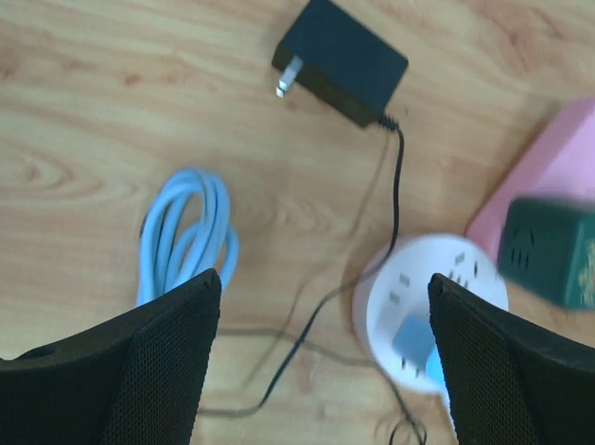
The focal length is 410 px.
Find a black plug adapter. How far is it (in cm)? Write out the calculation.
Pixel: (332, 57)
Edges: (283, 39), (394, 88)
Apparent span = √((394 - 283)² + (88 - 39)²) = 121 px
Physical span ≈ 7.2 cm
Distance = focal length · physical span / apparent span = 410 · 7.2 / 121 = 24.4 cm
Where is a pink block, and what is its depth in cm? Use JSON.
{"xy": [583, 162], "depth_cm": 26.6}
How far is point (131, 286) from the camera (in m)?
0.242
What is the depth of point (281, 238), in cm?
26.3
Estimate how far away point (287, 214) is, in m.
0.264
